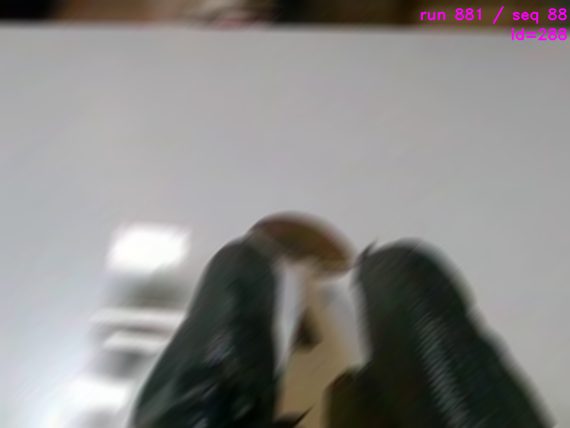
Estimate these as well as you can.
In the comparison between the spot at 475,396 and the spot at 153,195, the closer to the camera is the spot at 475,396.
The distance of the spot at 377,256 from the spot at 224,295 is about 3 cm.
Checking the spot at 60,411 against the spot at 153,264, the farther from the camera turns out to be the spot at 153,264.
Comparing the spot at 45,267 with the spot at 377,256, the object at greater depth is the spot at 45,267.
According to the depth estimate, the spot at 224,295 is 8 cm from the camera.
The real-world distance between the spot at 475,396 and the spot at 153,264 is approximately 20 cm.
